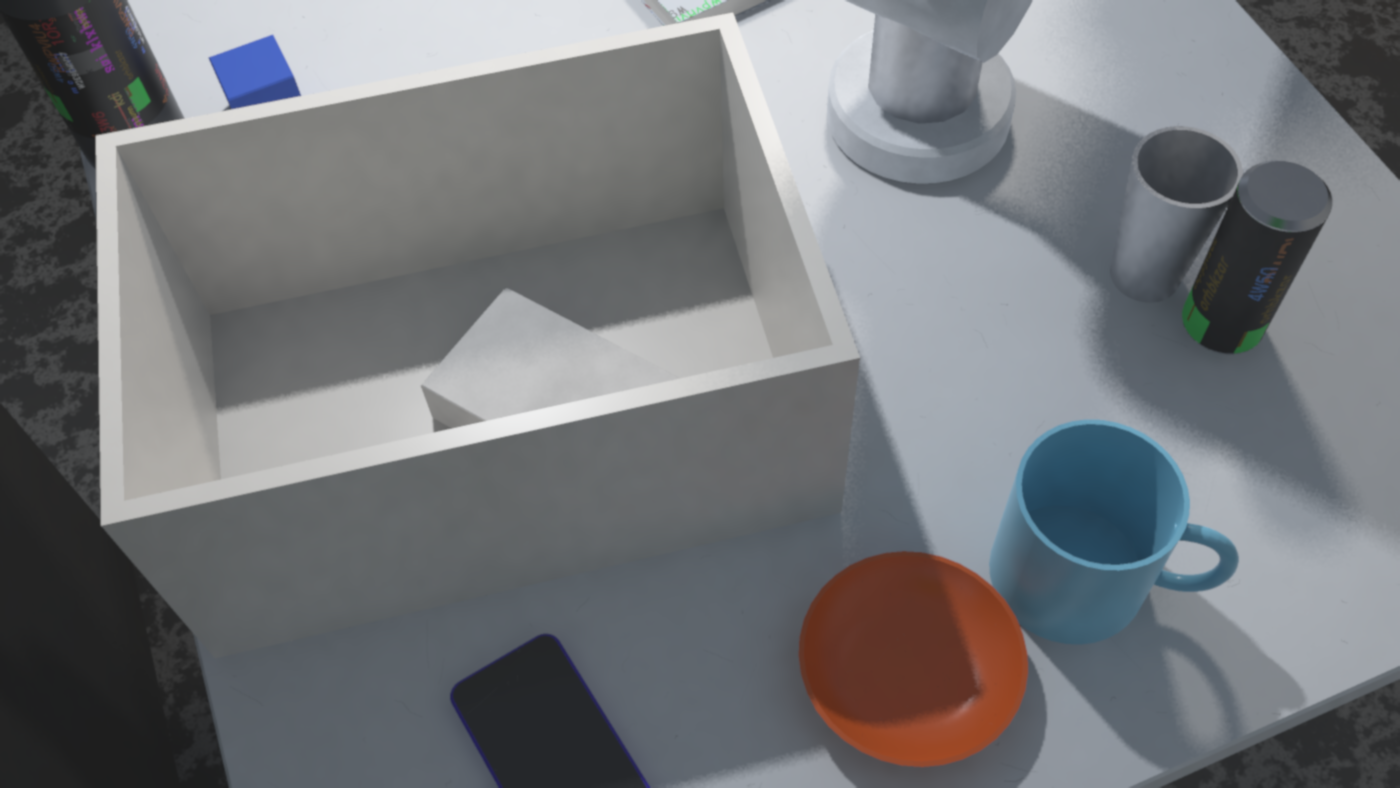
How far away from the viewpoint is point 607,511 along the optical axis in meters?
0.78

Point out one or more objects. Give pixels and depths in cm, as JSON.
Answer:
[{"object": "can", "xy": [1255, 255], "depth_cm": 82.3}, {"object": "cup", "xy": [1164, 223], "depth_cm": 85.6}]

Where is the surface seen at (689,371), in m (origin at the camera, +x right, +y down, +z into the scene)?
(-0.007, -0.015, 0.911)

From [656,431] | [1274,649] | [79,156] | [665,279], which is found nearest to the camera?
[656,431]

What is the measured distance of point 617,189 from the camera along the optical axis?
3.086 ft

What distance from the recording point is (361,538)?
2.439 ft

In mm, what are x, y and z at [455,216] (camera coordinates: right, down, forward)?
(-161, -117, 924)

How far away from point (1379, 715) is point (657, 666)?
1.26m

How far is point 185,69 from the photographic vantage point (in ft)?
3.53

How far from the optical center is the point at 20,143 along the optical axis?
7.486ft

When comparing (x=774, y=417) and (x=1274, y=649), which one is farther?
(x=1274, y=649)

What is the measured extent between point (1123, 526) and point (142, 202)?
24.23 inches

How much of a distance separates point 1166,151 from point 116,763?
122.6 centimetres

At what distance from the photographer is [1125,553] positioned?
832mm

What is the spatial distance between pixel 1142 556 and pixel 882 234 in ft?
0.94

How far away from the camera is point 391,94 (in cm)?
82.4

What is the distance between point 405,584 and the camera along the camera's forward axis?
31.43 inches

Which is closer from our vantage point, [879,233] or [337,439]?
[337,439]
